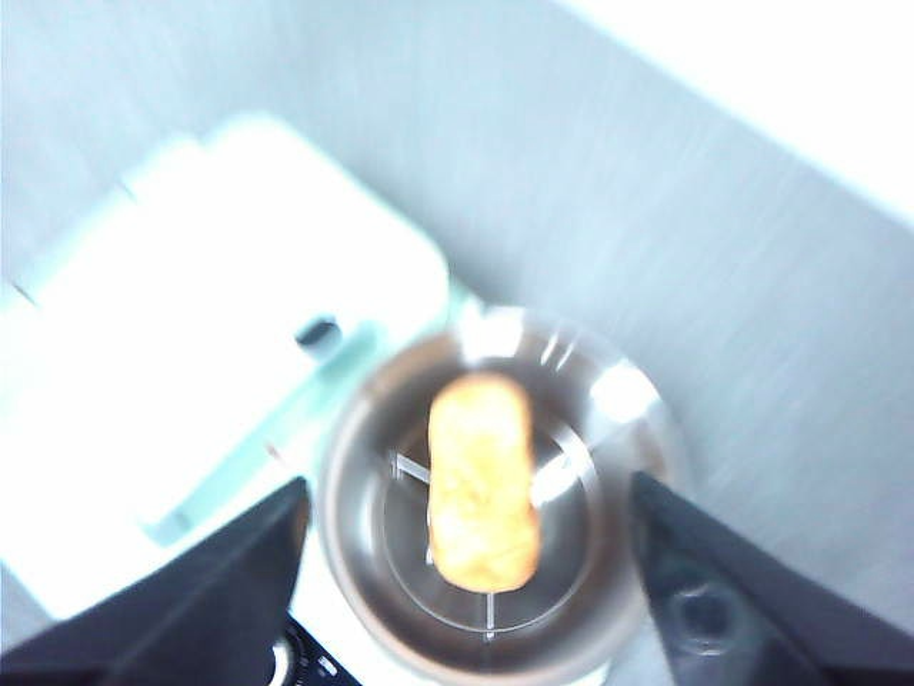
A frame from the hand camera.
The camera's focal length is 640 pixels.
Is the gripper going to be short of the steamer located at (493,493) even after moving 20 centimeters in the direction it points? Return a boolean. False
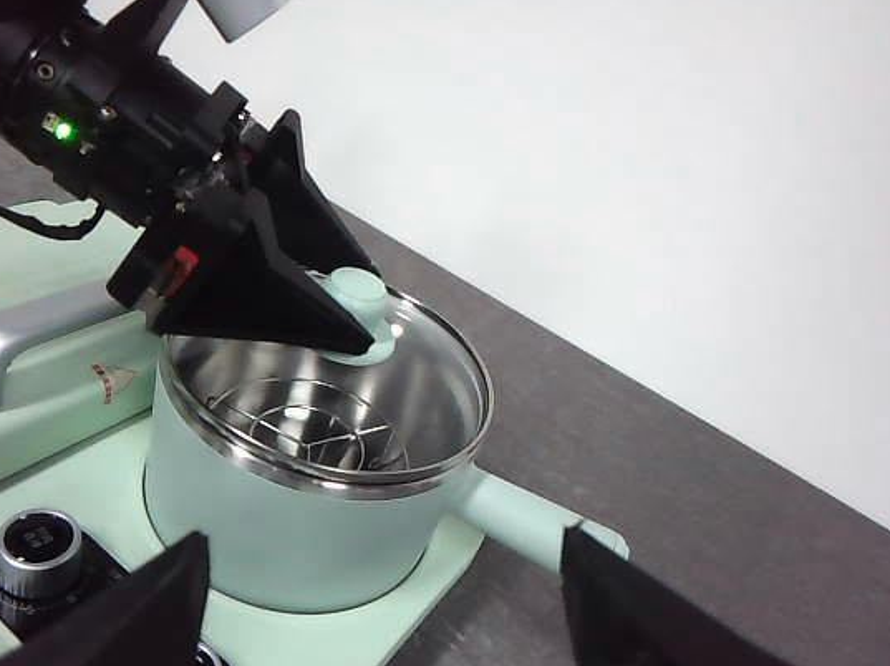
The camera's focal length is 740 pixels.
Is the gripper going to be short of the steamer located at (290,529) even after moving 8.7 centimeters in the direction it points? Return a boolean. True
